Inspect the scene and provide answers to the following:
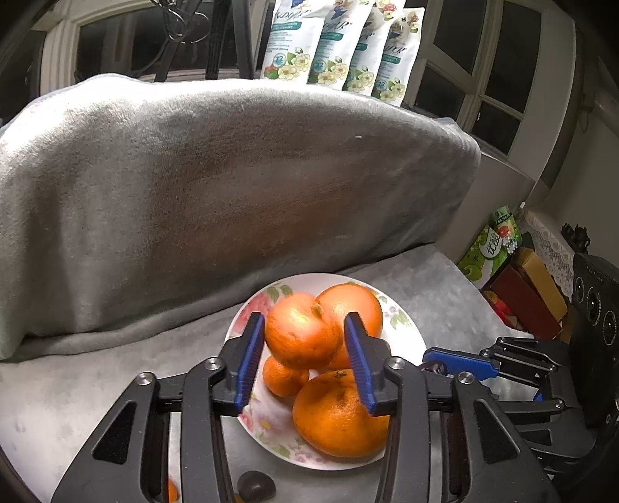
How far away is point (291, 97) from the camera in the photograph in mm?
125

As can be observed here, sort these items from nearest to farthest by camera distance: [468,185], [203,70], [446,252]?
[468,185], [446,252], [203,70]

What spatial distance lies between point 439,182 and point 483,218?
393mm

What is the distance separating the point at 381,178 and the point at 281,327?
17.0cm

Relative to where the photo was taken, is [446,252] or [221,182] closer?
[221,182]

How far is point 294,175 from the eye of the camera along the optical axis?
0.529 ft

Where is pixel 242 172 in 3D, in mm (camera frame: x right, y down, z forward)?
(-39, -53, 139)

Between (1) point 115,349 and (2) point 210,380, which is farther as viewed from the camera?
(1) point 115,349

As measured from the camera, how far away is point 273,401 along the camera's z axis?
158 millimetres

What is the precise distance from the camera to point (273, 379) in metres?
0.153

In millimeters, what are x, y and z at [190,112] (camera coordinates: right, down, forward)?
(-61, -77, 99)

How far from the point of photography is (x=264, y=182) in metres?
0.152

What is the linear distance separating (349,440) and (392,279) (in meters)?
0.220

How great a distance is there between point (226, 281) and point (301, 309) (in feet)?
0.412

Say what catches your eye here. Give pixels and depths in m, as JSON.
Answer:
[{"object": "floral plate", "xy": [410, 341], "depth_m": 0.200}, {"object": "mandarin", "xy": [303, 336], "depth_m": 0.095}]

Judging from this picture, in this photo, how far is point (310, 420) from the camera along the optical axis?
11.5cm

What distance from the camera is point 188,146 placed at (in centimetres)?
10.8

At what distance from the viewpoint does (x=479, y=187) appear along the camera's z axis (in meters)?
0.359
